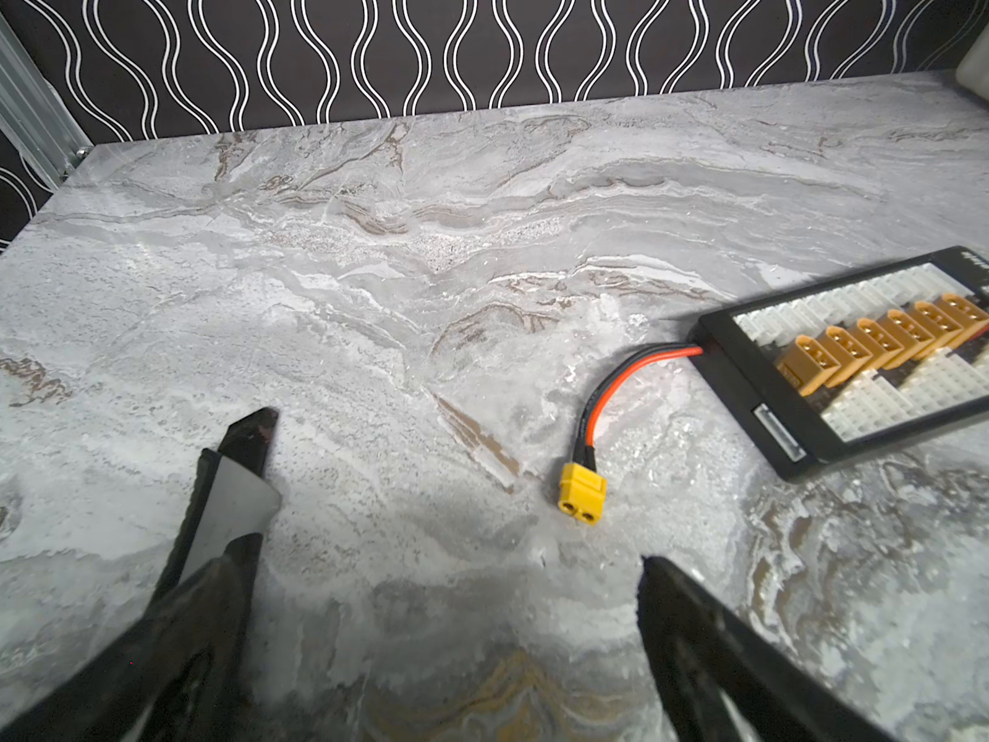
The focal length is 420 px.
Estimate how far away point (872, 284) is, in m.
0.186
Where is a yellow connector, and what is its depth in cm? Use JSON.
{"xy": [583, 485], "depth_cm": 14.7}
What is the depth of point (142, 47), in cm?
34.7
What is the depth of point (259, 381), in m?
0.192
